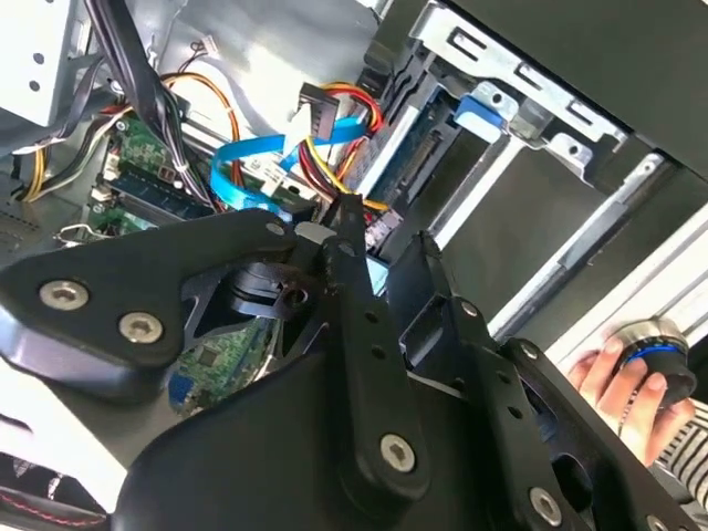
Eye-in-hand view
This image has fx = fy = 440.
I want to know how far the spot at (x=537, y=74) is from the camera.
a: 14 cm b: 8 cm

a

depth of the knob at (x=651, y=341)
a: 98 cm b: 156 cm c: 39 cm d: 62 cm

c

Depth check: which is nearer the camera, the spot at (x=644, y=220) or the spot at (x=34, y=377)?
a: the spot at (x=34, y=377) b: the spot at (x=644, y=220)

a

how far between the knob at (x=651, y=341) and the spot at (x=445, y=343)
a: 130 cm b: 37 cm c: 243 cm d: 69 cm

b

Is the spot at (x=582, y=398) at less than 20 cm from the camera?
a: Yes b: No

a

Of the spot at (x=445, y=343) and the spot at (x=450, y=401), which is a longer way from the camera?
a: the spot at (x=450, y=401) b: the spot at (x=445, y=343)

b

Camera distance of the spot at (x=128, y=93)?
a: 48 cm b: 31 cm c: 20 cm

c

